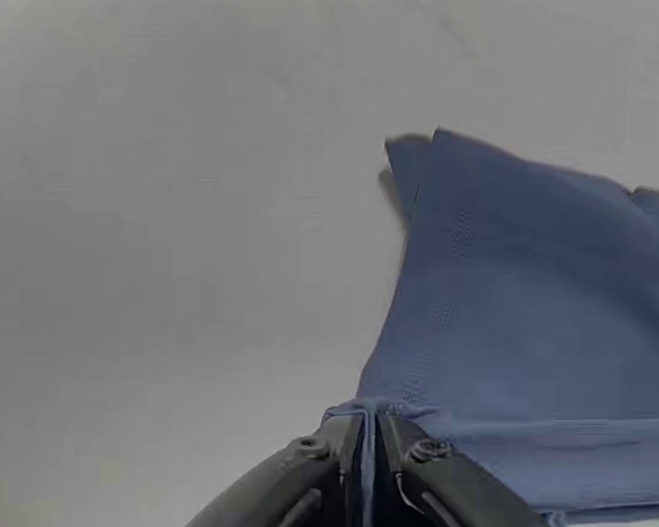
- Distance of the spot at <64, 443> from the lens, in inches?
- That's 6.4 inches.
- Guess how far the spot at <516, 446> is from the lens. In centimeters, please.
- 14.2 centimeters, roughly.
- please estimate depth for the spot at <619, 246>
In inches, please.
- Maybe 6.6 inches.
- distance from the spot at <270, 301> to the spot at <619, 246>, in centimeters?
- Around 15.1 centimeters.
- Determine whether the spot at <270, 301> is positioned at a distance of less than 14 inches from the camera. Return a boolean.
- True
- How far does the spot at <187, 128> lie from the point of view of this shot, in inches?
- About 8.7 inches.
